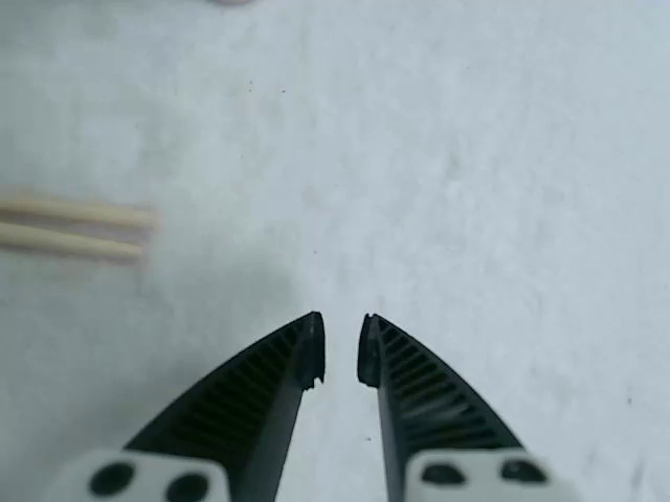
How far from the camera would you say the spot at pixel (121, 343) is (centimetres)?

12.8 centimetres

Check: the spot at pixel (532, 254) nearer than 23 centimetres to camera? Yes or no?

yes

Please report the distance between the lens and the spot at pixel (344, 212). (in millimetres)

158 millimetres

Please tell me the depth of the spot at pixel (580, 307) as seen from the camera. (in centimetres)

18.4 centimetres

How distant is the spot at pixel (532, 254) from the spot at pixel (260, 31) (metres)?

0.127 metres

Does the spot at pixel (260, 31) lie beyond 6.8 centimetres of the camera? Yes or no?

yes

